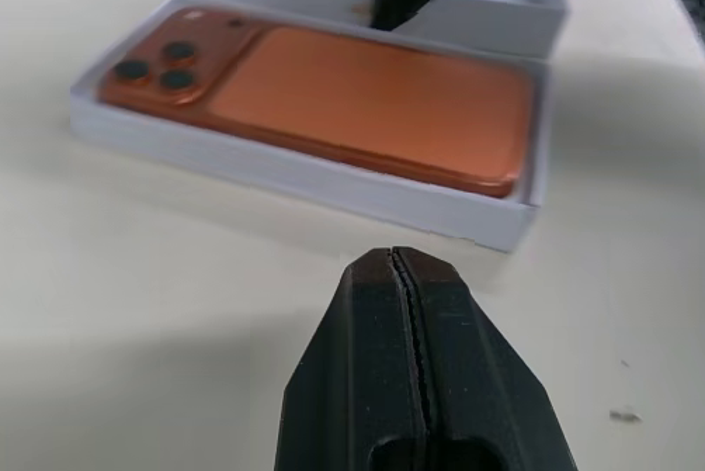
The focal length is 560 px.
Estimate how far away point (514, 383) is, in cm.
6.4
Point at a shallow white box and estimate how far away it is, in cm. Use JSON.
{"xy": [299, 176], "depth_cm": 18.7}
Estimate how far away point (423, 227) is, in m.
0.186
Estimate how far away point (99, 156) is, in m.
0.205
